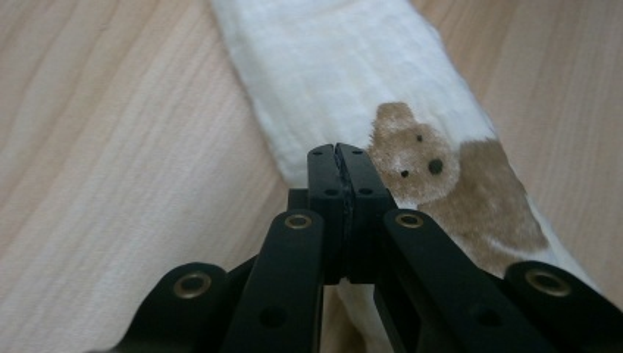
Where along the depth axis is the point at (560,149), counting from the camera? 12.6 cm
What's the depth of the point at (378,191) in this frame? 8.0 cm
Is the point at (235,56) farther from the camera than the point at (490,221), or is it the other way around? The point at (235,56)
What's the 3D distance the point at (378,191) to the point at (235,56)? 8.6 cm
Calculate the distance from the point at (9,230) to the point at (209,228). 6.5 cm
checking depth order, the point at (209,228) or the point at (388,293) nearer the camera? The point at (388,293)
